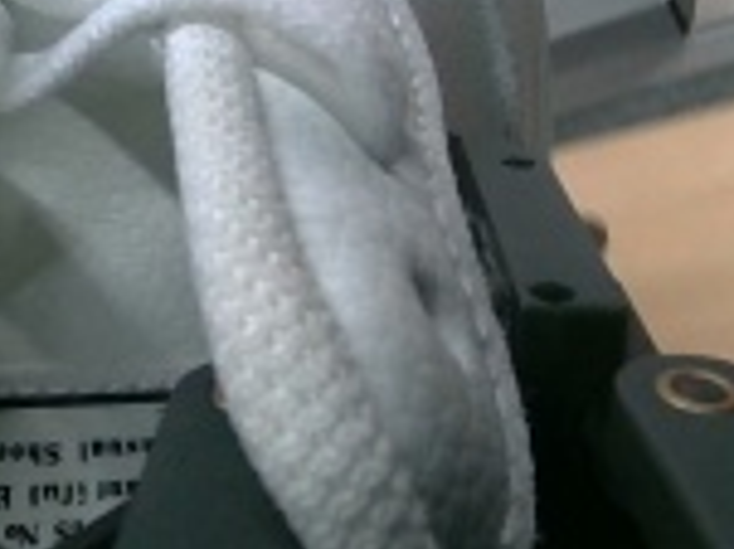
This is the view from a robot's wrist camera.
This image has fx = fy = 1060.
**Would you say point (459, 303) or point (561, 123) is farther from the camera?**
point (561, 123)

**How much distance lies between point (561, 123) and point (376, 323), point to point?**
182.3 cm

**Distance from point (692, 463) to point (201, 167)?**
3.9 cm

**What's the camera's distance to point (376, 323)?**
7.4 cm

**Guess how far point (211, 7) is from the lens.**
8.8 cm

**distance from camera to point (201, 167)?**
7.8 cm

**How far is point (226, 104) from me, looking through this camera?**
8.1 cm

**What is the distance between the camera and point (692, 463)?**
6.9 cm

